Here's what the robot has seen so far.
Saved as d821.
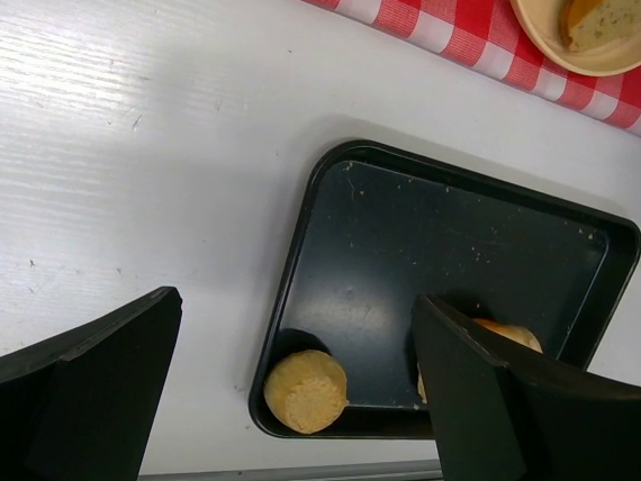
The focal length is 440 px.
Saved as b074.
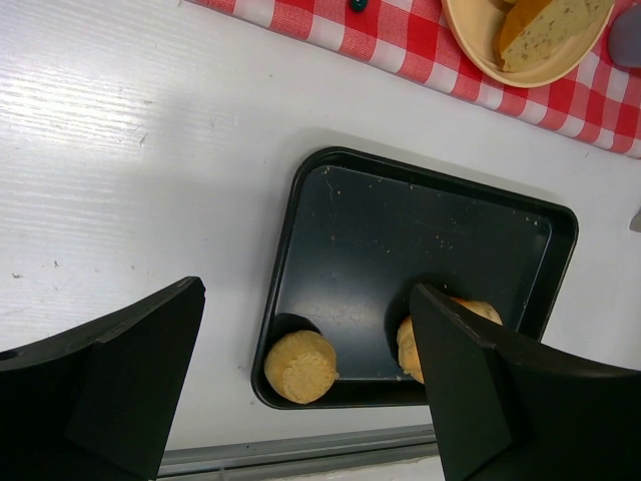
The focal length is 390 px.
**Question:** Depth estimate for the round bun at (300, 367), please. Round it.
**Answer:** 0.34 m

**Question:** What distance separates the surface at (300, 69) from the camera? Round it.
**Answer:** 0.31 m

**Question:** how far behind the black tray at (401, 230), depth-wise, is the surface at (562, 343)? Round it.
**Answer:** 0.14 m

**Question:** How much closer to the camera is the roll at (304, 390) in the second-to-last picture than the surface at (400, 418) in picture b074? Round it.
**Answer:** 0.13 m

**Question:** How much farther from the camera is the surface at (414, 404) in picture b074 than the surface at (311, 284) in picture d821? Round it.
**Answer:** 0.08 m

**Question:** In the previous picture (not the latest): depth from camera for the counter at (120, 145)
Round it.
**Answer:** 0.27 m

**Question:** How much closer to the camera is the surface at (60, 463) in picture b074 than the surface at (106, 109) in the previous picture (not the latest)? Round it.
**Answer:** 0.19 m

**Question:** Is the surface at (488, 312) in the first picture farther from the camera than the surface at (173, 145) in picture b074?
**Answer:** yes

